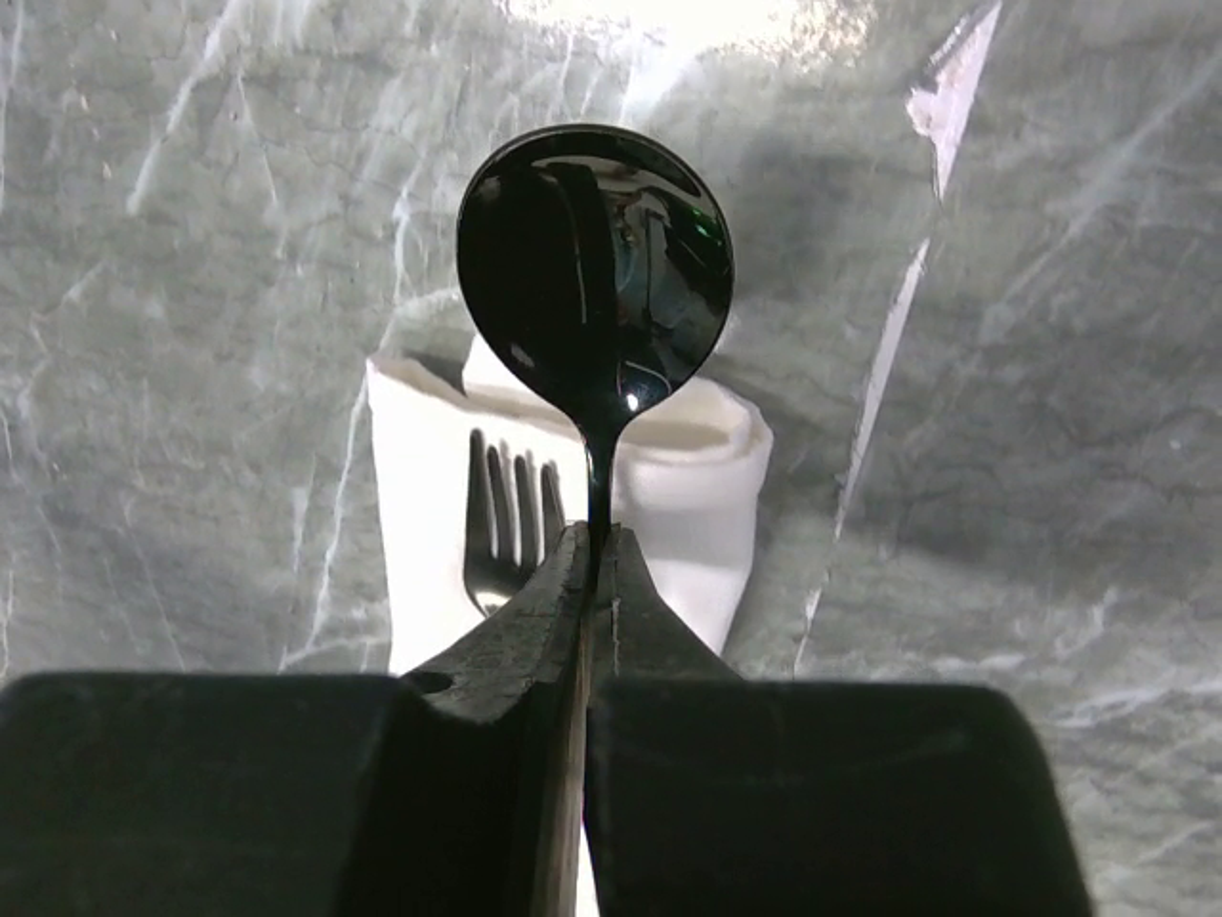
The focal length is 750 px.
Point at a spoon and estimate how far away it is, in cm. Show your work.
Pixel: (596, 258)
Endpoints: (518, 378), (733, 286)
Apparent span = sqrt((733 - 518)^2 + (378 - 286)^2) = 234 px
Real span: about 3.7 cm
Distance from the camera = focal length * real span / apparent span = 750 * 3.7 / 234 = 11.9 cm
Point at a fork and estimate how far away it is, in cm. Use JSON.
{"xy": [503, 554], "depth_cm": 18.1}
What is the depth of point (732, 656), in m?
0.188
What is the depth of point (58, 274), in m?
0.217
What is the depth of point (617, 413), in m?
0.125
